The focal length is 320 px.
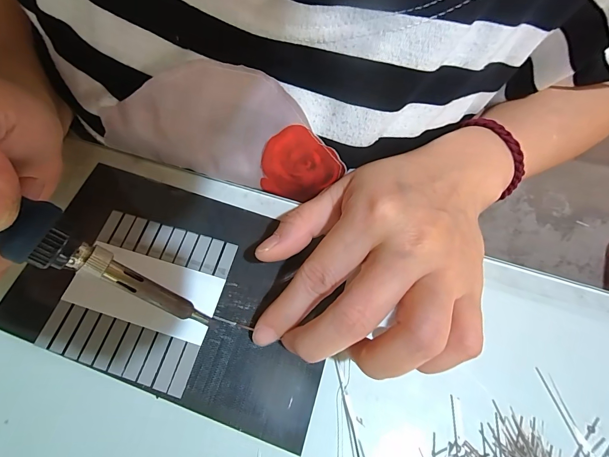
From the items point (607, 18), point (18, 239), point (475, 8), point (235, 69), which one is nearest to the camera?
point (18, 239)

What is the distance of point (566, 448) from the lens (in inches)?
6.41

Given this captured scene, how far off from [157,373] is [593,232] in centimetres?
143.3

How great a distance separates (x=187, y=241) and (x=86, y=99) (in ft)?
0.324

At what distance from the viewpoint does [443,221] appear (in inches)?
6.02

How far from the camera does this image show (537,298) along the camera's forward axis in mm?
191

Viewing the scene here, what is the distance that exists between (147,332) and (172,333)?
1.3 cm

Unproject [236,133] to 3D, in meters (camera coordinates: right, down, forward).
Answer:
(-0.039, -0.054, 0.179)

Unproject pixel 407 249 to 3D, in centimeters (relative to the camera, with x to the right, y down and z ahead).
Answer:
(4.2, 0.9, 13.9)

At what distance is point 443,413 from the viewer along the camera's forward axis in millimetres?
164

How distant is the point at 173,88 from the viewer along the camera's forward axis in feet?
0.522

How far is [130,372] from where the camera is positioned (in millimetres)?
153

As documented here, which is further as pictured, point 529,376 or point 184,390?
point 529,376

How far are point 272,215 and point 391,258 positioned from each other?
3.29 inches

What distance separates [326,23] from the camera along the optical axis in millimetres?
150

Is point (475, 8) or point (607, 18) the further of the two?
point (607, 18)

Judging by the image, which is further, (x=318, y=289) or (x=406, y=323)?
(x=318, y=289)

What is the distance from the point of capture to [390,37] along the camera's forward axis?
0.146m

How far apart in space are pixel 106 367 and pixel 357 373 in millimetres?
121

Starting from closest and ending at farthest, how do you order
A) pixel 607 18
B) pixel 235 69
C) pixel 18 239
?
pixel 18 239, pixel 235 69, pixel 607 18

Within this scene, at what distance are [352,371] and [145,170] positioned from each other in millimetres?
170

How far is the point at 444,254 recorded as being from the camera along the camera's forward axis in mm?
144

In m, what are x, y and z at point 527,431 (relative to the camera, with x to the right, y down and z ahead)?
(0.102, 0.093, 0.163)
